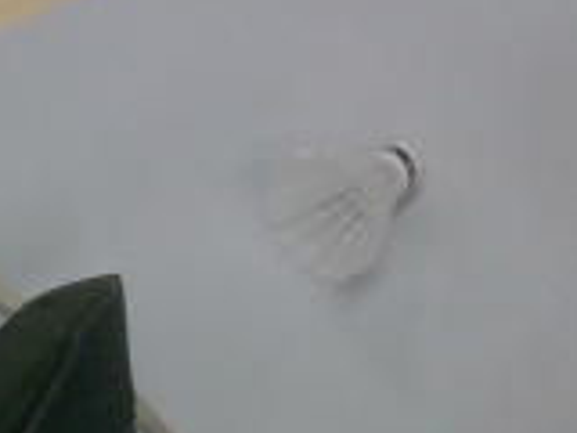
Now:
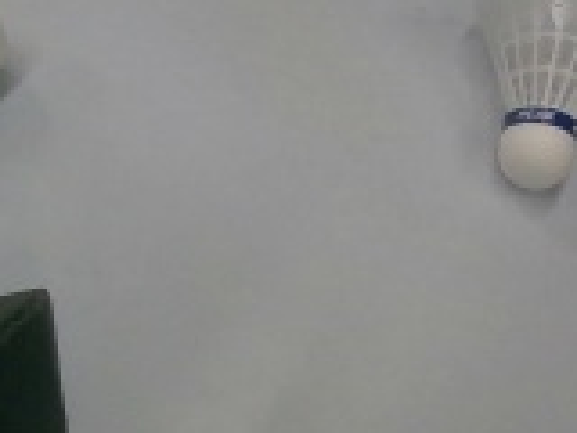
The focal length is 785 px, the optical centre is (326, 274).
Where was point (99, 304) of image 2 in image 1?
[452, 343]
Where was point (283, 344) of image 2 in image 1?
[551, 391]
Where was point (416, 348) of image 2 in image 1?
out of view
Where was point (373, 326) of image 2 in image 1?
out of view
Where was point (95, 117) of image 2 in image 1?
[460, 225]
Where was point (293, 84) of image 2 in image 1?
out of view
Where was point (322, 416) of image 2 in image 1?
out of view
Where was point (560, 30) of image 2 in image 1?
out of view
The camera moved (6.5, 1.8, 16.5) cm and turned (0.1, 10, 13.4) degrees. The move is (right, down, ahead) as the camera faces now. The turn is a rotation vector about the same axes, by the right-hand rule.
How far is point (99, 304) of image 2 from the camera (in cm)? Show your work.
Same point in image 1: (452, 343)
Lens distortion: small
Corrected for the turn = (452, 343) rotated by (-0.1, -10, -13.4) degrees = (328, 329)
Shift in x = 328 - 99 = 229 px
Pixels from centre = 328 - 326 = 2 px
Depth = (focal length · move right - pixels from centre · move ahead) / shift = (785 · 6.5 - 2 · 16.5) / 229 = (5102.5 - 33) / 229 = 5069.5 / 229 = 22.1 cm
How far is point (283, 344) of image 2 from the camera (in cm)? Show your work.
Same point in image 1: (551, 391)
Lens distortion: small
Corrected for the turn = (551, 391) rotated by (-0.1, -10, -13.4) degrees = (430, 350)
Shift in x = 430 - 283 = 147 px
Pixels from centre = 430 - 326 = 104 px
Depth = (focal length · move right - pixels from centre · move ahead) / shift = (785 · 6.5 - 104 · 16.5) / 147 = (5102.5 - 1716) / 147 = 3386.5 / 147 = 23.0 cm
